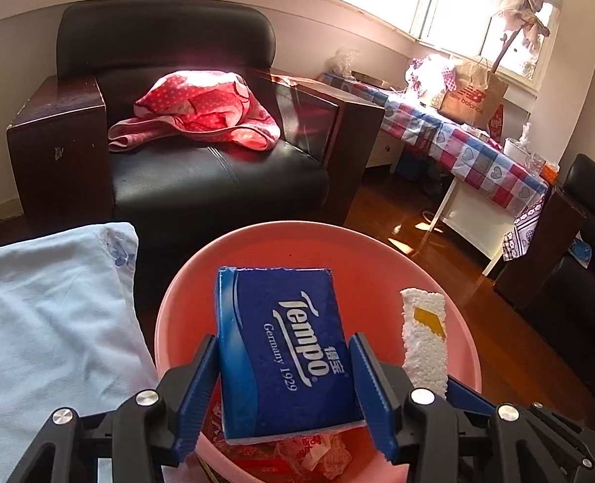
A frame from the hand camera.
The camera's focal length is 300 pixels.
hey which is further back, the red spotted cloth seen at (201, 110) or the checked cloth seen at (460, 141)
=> The checked cloth.
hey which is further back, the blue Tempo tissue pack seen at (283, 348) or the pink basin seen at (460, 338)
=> The pink basin.
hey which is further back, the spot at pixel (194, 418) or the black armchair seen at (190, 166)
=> The black armchair seen at (190, 166).
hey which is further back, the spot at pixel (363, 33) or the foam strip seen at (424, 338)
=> The spot at pixel (363, 33).
